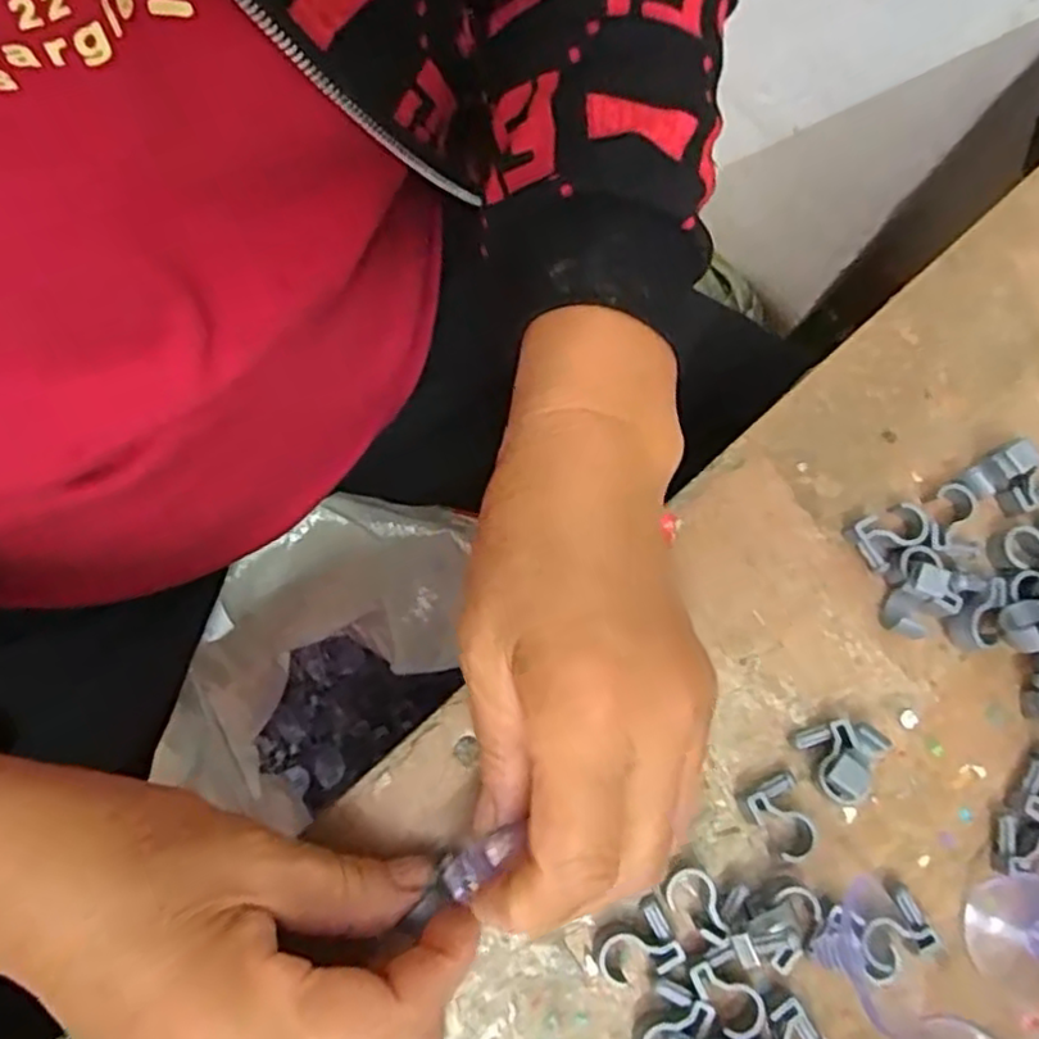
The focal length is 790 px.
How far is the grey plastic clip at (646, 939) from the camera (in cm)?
24.0
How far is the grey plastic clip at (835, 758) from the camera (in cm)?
25.2
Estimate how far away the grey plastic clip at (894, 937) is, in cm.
24.2
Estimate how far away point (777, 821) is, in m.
0.24
